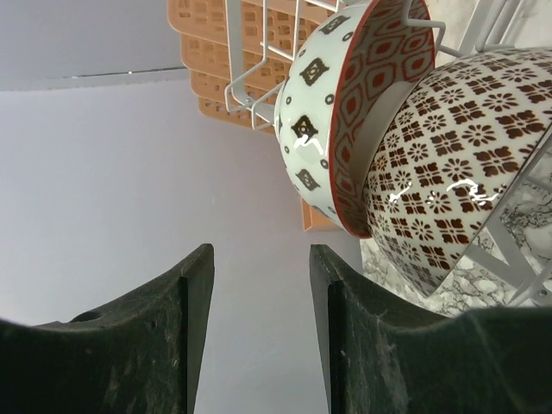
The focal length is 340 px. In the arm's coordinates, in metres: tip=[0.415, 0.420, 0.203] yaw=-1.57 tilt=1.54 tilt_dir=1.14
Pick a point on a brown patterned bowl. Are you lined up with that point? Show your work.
Brown patterned bowl: pixel (467, 129)
Where the gripper would land, going straight down: (377, 247)
Error right in the image ≈ 0.022 m
Error up in the image ≈ 0.058 m
Image right, in the arm's axes = (cos(yaw), sin(yaw)) = (cos(-1.57), sin(-1.57)) = (0.001, -1.000)
Image up, in the arm's axes = (-sin(yaw), cos(yaw)) = (1.000, 0.001)
Move = error right · image right + error up · image up = 0.022 · (0.001, -1.000) + 0.058 · (1.000, 0.001) = (0.058, -0.022) m
New position = tip + move = (0.415, 0.420) + (0.058, -0.022) = (0.473, 0.398) m
Distance to move = √(0.058² + (-0.022)²) = 0.062 m
Lined up (within 0.02 m)? 0.062 ≥ 0.02, so no
